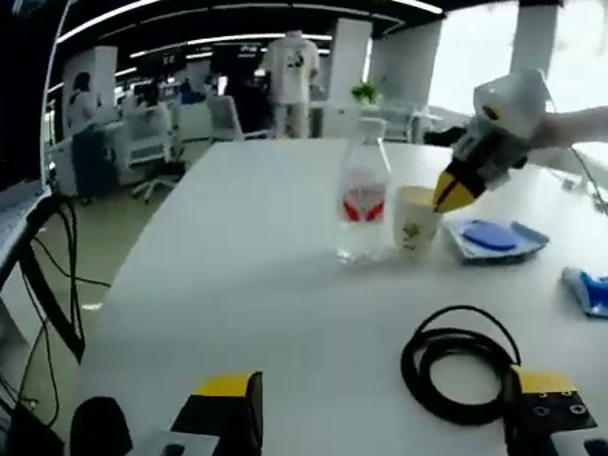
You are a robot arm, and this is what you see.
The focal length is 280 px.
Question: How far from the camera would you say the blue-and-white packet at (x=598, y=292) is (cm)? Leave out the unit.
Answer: 23.3

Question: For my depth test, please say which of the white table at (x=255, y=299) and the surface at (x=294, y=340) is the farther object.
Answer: white table at (x=255, y=299)

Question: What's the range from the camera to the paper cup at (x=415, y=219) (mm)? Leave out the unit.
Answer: 324

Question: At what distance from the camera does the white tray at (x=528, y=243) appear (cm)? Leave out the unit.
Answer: 38.1

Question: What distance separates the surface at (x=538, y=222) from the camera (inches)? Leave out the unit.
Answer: 19.3

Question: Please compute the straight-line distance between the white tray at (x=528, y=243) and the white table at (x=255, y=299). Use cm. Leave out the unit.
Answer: 45.3

